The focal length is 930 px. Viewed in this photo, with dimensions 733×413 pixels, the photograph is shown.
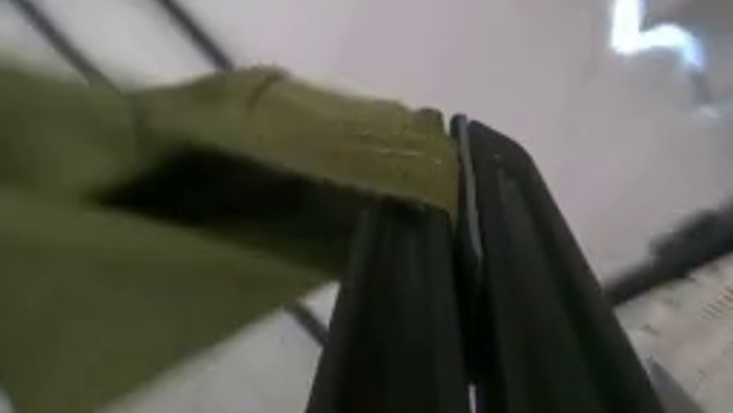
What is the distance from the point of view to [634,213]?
1.32 metres

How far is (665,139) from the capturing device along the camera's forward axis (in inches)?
54.80

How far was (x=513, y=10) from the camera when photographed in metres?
1.38

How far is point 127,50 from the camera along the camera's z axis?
3.731 ft

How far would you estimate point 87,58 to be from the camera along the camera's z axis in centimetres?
110.7

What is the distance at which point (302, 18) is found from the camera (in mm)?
1243
